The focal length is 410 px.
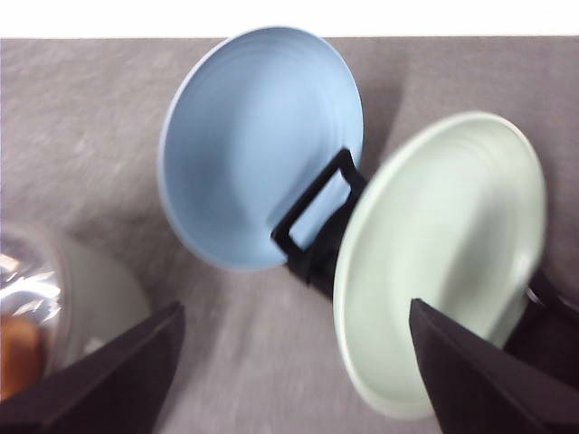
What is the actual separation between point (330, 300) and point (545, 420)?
0.319 m

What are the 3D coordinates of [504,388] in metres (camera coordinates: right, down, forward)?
(0.039, 0.033, 0.078)

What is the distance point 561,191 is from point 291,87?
260mm

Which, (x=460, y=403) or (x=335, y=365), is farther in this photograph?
(x=335, y=365)

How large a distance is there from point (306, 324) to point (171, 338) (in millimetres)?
280

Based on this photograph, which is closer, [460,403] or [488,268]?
[460,403]

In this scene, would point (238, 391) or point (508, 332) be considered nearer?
point (508, 332)

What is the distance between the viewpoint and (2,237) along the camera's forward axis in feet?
1.141

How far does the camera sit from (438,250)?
29.2 centimetres

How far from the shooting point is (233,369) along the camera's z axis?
1.238 feet

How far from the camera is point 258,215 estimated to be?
0.373 meters

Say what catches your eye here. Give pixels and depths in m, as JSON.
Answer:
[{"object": "green plate", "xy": [444, 252], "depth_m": 0.296}]

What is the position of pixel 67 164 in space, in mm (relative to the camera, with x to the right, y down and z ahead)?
(-308, -69, 551)

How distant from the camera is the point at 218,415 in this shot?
363 mm

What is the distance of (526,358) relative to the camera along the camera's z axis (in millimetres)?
310

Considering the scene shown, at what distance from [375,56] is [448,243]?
29.6 centimetres

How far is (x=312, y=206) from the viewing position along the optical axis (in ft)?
1.304

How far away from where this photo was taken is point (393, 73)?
0.481 metres
